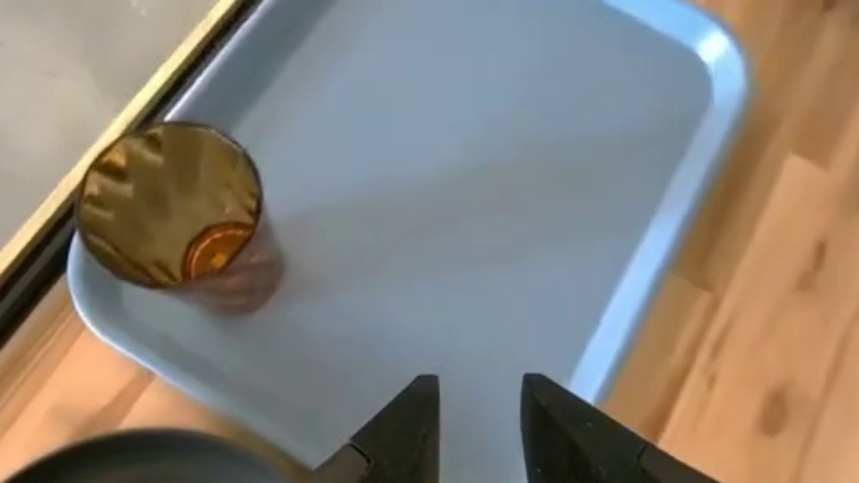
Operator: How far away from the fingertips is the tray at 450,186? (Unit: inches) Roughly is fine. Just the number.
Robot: 12
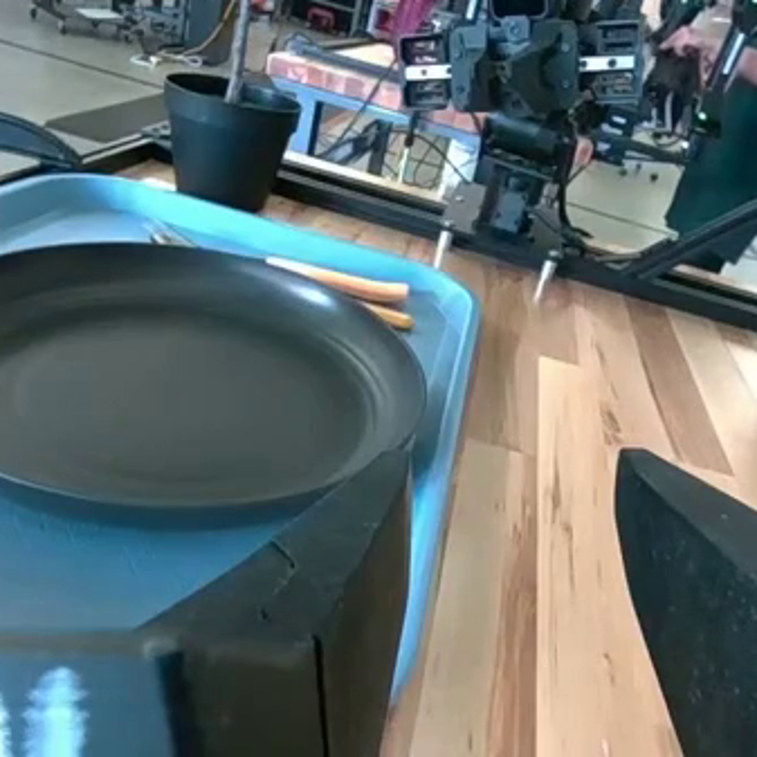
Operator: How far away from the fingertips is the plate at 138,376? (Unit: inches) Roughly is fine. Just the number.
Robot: 13
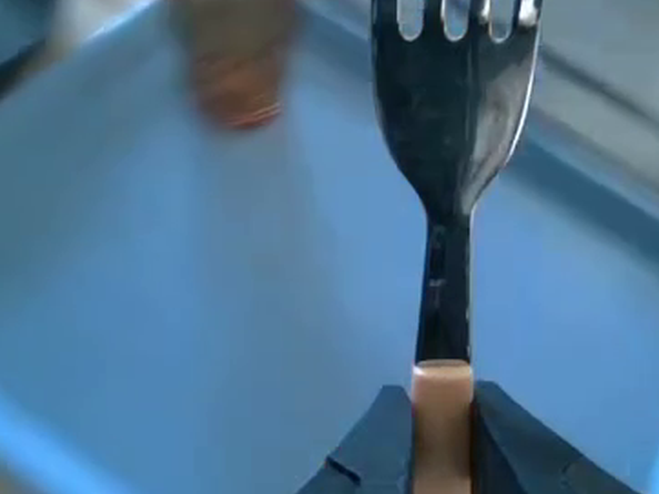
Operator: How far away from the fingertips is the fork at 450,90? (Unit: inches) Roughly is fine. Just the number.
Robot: 2
